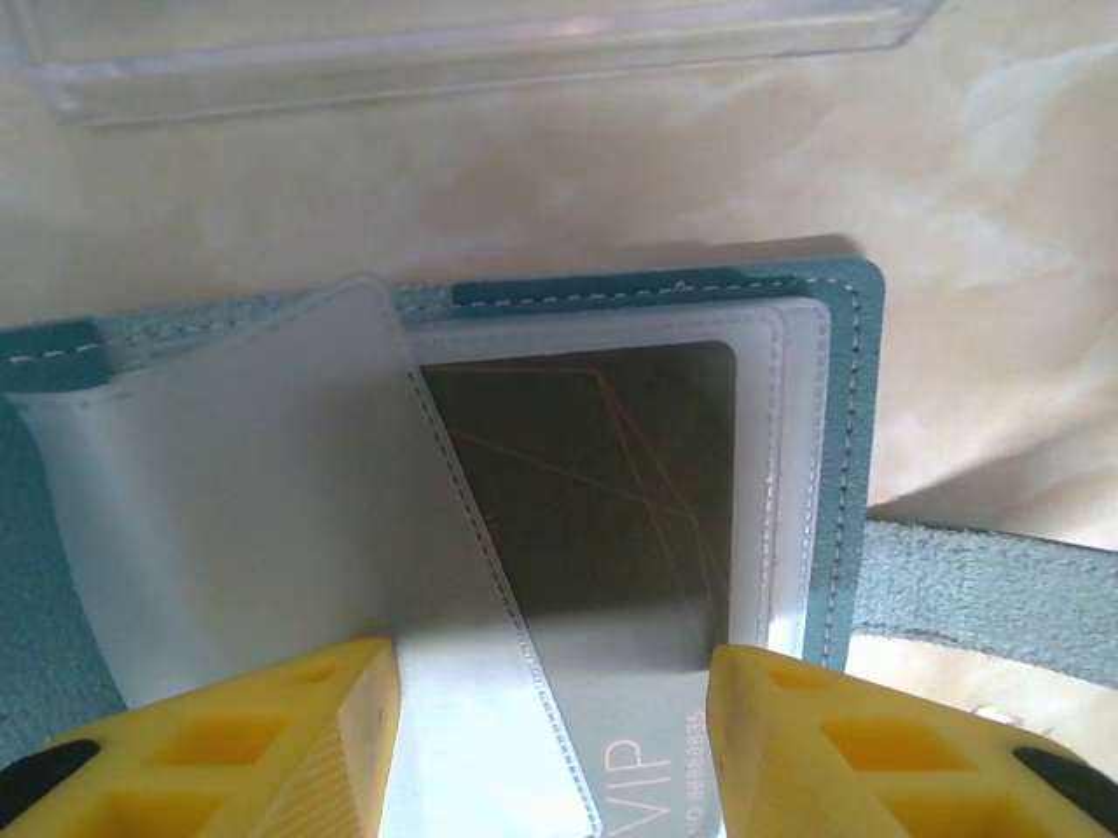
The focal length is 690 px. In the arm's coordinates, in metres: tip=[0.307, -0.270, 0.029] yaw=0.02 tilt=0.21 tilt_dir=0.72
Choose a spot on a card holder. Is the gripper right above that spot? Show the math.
Card holder: pixel (856, 453)
Spot straight below the gripper: (544, 637)
Error right in the picture ≈ 0.047 m
Error up in the picture ≈ 0.026 m
Picture right, in the arm's axes = (cos(yaw), sin(yaw)) = (cos(0.02), sin(0.02)) = (1.000, 0.020)
Picture up, in the arm's axes = (-sin(yaw), cos(yaw)) = (-0.020, 1.000)
Move = error right · picture right + error up · picture up = 0.047 · (1.000, 0.020) + 0.026 · (-0.020, 1.000) = (0.046, 0.027) m
New position = tip + move = (0.307, -0.270) + (0.046, 0.027) = (0.353, -0.243) m
Distance to move = √(0.046² + 0.027²) = 0.053 m
Lined up (within 0.02 m)? 0.053 ≥ 0.02, so no
